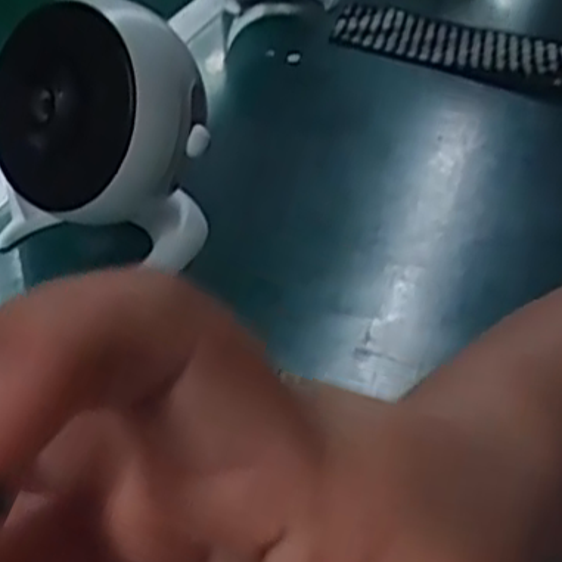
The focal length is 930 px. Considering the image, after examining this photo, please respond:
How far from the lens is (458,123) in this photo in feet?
2.146

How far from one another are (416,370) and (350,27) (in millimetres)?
484

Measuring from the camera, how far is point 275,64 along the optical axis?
2.545 feet

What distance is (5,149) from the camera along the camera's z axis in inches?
18.95

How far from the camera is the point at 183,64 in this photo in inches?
18.18

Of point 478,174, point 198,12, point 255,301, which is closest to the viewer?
point 255,301

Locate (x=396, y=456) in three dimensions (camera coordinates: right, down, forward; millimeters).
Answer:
(18, 27, 147)

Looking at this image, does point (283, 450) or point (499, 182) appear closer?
point (283, 450)

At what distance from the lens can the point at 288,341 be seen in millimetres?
442

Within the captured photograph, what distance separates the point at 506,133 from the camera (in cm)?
64.3

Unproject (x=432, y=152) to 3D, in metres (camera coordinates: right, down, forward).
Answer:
(0.100, -0.084, 0.620)

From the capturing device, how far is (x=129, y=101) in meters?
0.449

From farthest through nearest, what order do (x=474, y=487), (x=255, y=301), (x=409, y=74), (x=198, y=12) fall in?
(x=198, y=12) → (x=409, y=74) → (x=255, y=301) → (x=474, y=487)

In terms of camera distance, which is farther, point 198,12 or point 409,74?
point 198,12

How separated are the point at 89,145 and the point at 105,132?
11 mm

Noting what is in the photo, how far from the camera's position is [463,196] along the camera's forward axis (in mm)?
556

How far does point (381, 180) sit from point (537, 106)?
169 millimetres

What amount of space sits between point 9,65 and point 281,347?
7.90 inches

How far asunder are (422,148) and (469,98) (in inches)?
3.97

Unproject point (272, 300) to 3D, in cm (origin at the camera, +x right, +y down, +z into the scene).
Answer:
(-0.5, 1.0, 47.2)

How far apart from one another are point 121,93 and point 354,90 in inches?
12.36

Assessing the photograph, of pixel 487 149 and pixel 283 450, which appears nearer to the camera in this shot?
pixel 283 450

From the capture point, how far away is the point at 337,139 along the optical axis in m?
0.642
